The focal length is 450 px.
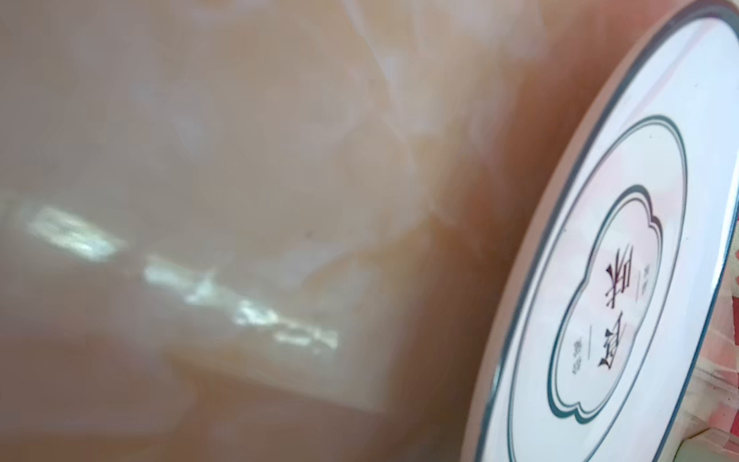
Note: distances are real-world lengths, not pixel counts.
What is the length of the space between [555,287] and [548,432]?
0.152ft

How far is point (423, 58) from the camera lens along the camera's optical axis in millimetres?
70

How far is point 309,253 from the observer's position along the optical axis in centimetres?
6.7

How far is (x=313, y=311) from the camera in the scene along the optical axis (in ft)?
0.23

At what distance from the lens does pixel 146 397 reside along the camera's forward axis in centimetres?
5.9

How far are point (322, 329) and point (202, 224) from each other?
0.079 feet

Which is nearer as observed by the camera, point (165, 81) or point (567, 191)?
point (165, 81)

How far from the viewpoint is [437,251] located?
0.08 meters

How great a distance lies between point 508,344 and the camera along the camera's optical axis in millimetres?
72

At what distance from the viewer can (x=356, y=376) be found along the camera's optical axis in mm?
79

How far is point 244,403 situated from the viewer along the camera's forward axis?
67mm

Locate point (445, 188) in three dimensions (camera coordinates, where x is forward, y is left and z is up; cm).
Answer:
(8.0, -1.4, 0.7)

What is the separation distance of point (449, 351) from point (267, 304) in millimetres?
43

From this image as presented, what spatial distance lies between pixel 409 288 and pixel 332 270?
0.02 meters

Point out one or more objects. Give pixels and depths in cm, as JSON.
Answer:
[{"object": "white plate", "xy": [630, 262], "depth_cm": 12.9}]

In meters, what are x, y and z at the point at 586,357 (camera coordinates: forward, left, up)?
(0.126, -0.066, -0.036)

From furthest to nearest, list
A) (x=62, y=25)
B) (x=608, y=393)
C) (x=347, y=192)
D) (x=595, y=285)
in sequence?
1. (x=608, y=393)
2. (x=595, y=285)
3. (x=347, y=192)
4. (x=62, y=25)

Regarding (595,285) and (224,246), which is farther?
(595,285)
